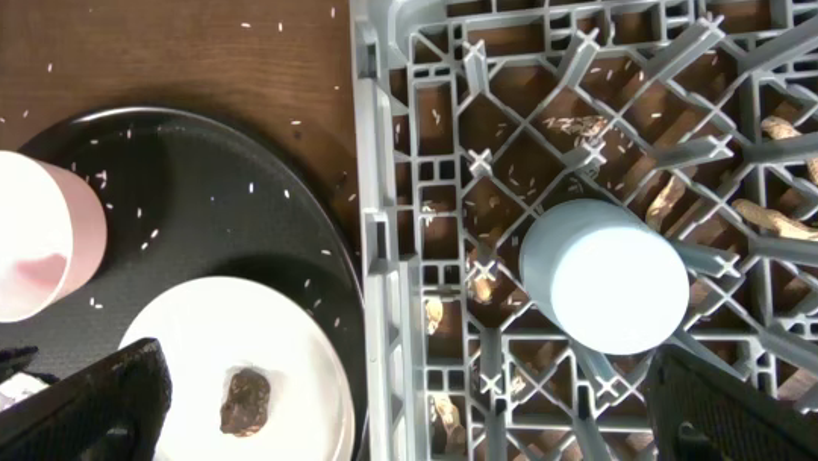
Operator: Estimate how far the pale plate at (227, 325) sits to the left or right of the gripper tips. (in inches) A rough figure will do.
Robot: left 5 inches
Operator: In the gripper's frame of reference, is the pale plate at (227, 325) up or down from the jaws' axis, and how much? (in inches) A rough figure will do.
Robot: down 6 inches
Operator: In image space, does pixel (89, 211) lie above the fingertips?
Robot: yes
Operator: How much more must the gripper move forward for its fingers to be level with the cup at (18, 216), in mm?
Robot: 259 millimetres
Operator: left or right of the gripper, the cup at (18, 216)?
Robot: left
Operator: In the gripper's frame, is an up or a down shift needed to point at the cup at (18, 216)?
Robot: down
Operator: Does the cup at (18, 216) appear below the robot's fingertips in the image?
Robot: no
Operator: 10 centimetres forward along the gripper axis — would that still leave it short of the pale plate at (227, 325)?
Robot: yes
